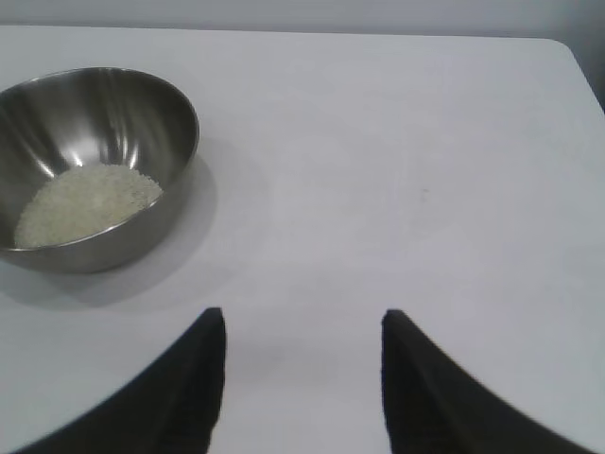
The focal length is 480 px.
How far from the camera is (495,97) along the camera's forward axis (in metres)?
0.53

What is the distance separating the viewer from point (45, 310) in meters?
0.37

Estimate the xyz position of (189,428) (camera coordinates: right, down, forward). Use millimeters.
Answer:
(-21, 39, 89)

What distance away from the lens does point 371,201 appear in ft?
1.43

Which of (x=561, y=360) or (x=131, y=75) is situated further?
(x=131, y=75)

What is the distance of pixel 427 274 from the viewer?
383 mm

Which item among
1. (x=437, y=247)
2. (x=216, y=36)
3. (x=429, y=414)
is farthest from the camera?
(x=216, y=36)

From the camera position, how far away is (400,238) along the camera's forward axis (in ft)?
1.34

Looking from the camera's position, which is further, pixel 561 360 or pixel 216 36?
pixel 216 36

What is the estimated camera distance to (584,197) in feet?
1.42

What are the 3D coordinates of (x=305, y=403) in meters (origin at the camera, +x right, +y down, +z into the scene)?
(0.000, 0.122, 0.319)

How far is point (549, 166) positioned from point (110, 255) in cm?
39.2

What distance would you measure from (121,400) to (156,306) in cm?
30.7

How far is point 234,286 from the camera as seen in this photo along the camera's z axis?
38.1 cm

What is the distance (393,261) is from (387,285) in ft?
0.08

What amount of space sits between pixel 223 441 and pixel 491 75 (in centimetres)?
47.6

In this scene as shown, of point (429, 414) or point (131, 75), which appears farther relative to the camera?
point (131, 75)

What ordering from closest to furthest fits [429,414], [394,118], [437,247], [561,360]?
[429,414] < [561,360] < [437,247] < [394,118]

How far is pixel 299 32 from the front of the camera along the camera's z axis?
2.098 feet

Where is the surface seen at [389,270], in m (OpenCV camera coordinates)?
(0.067, 0.043, 0.386)

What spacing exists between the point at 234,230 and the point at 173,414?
0.34 m

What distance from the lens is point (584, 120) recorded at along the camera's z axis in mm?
502

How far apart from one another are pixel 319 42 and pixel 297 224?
307mm
